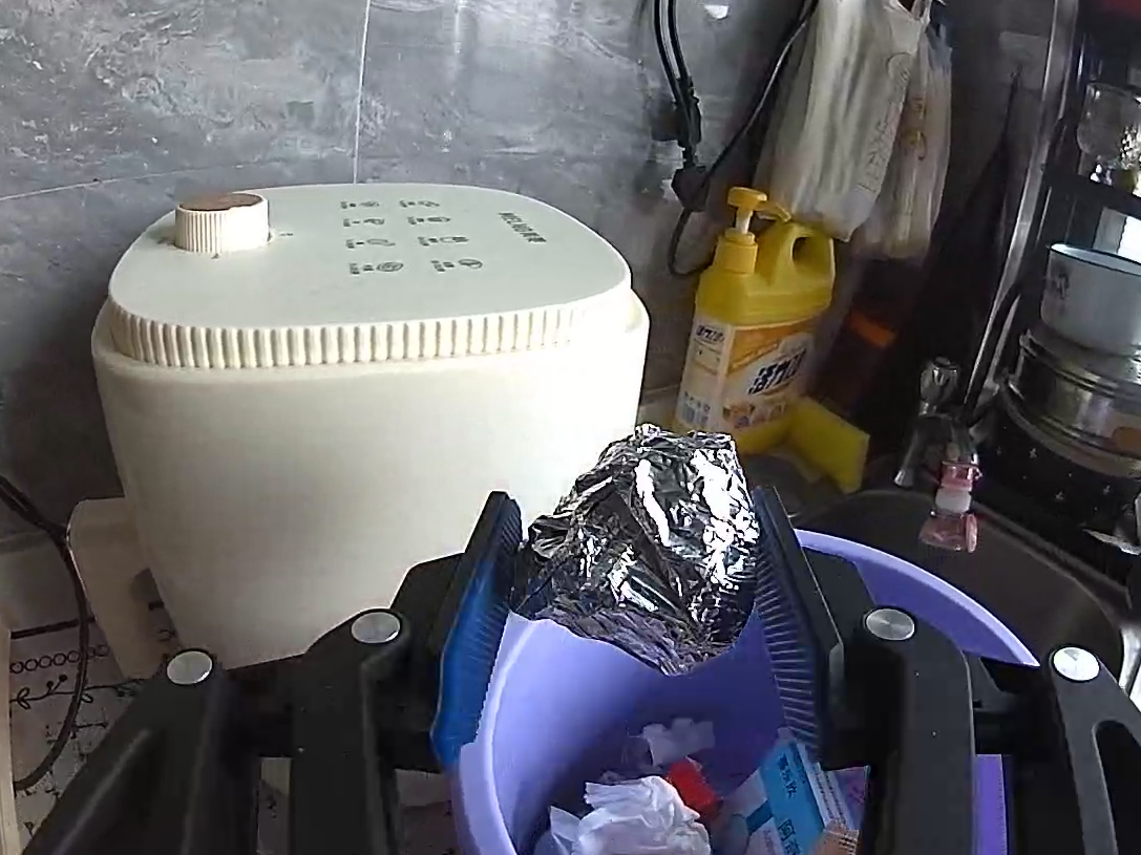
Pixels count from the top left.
**Check whether the small foil strip at (642, 559) measures more than 2 cm from side to side. Answer yes or no.**
yes

**Out of the purple bucket at (562, 706) and the cream appliance at (322, 365), which one is the farther away?**
the purple bucket

**How much distance separates the camera from the small foil strip at (642, 559), in centimeters?**
9.7 cm

